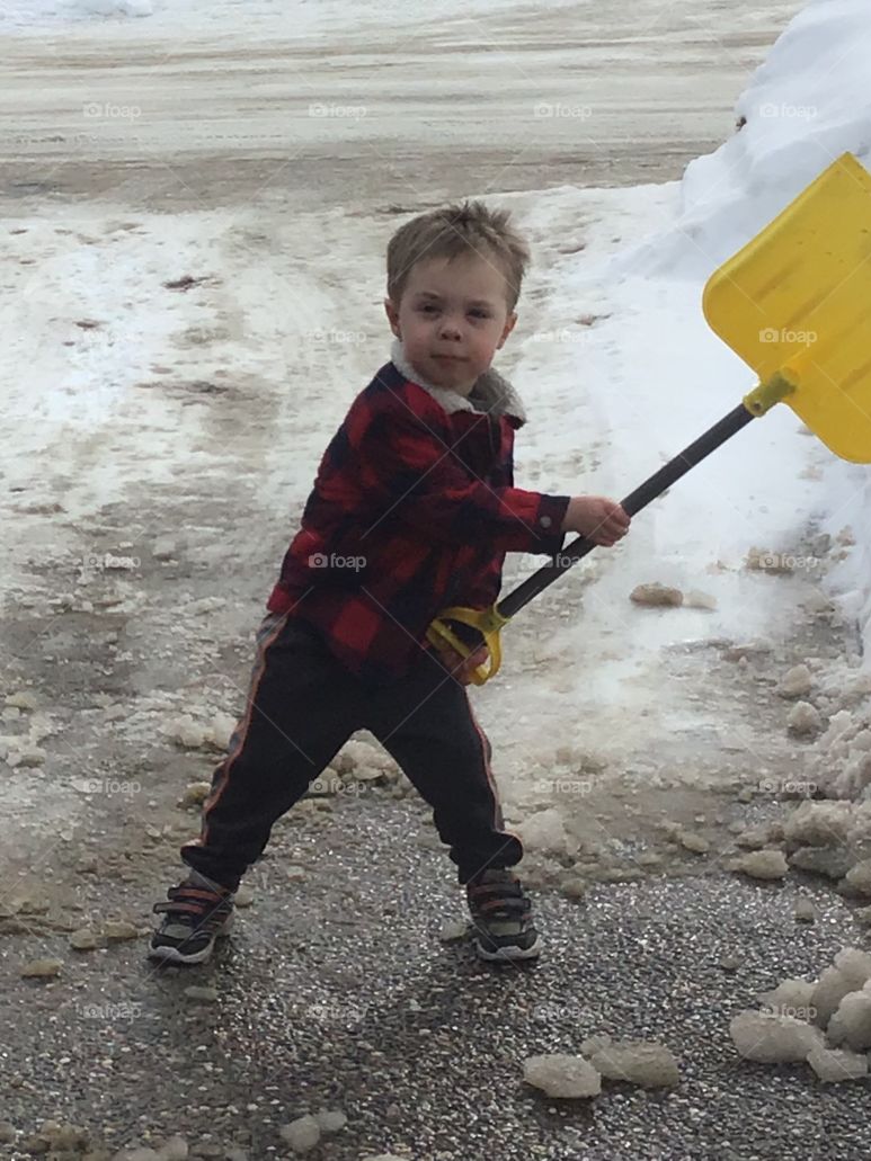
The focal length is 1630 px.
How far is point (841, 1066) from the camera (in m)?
2.646
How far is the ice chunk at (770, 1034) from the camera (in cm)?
270.9
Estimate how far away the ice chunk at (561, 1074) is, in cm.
264.1
